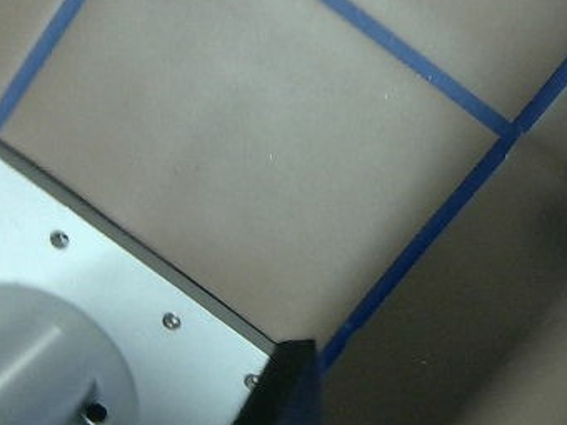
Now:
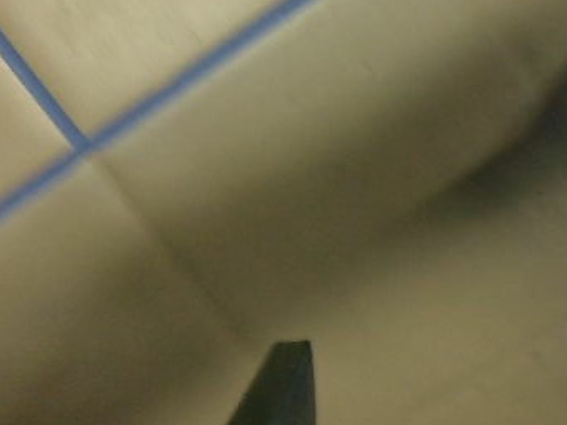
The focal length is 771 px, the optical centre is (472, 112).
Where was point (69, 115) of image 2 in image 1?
[468, 86]
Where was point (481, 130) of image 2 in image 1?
out of view
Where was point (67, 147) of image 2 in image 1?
[472, 119]
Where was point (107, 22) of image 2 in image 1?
out of view
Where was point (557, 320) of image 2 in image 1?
out of view
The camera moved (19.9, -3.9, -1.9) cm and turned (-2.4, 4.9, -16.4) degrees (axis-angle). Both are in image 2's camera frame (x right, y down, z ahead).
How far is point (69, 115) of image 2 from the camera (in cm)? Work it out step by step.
Same point in image 1: (468, 86)
Lens distortion: small
With the camera's turn undone = (468, 86) rotated by (2.4, -4.9, 16.4) degrees = (415, 44)
Shift in x = 415 - 69 = 346 px
Pixels from centre = 415 - 472 = -57 px
Depth = (focal length × move right - pixels from centre × move ahead) / shift = (771 × 19.9 - (-57) × (-1.9)) / 346 = (15342.9 - 108.3) / 346 = 15234.6 / 346 = 44.0 cm
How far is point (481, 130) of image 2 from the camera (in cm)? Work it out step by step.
Same point in image 1: out of view, so can't triangulate
Depth by eye ≈ 43.4 cm
